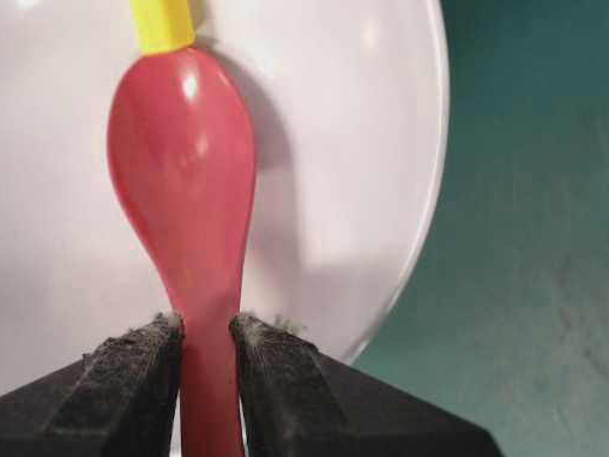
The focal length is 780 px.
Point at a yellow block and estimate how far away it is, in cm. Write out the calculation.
Location: (162, 20)
Endpoints: (137, 28), (190, 18)
Span in pixels = √((190 − 137)² + (28 − 18)²) = 54 px
Physical span ≈ 1.3 cm
Depth = focal length × physical span ÷ span in pixels = 780 × 1.3 ÷ 54 = 18.8 cm
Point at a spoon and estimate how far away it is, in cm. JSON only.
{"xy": [181, 138], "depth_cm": 18.8}
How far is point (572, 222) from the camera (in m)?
0.210
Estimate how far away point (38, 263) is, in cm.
20.8
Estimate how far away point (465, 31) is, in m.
0.198
